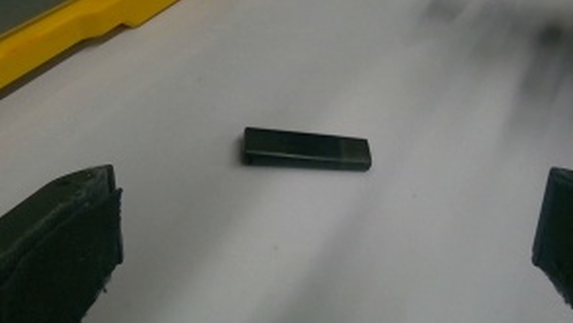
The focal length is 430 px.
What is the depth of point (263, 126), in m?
0.22
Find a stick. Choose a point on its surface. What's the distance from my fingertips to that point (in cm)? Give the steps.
Where the fingertips would meet: at (325, 181), depth ≈ 11.4 cm
Stick: at (308, 149), depth ≈ 20.3 cm
Ahead = object depth − fingertip depth = 20.3 − 11.4 = 8.9 cm
Right of the fingertips ≈ -0.1 cm
Down from the fingertips ≈ -0.9 cm
Distance = √(ahead² + right² + down²) = √(8.9² + (-0.1)² + (-0.9)²) = 8.9 cm
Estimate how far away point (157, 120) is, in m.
0.21
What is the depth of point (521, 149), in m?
0.24
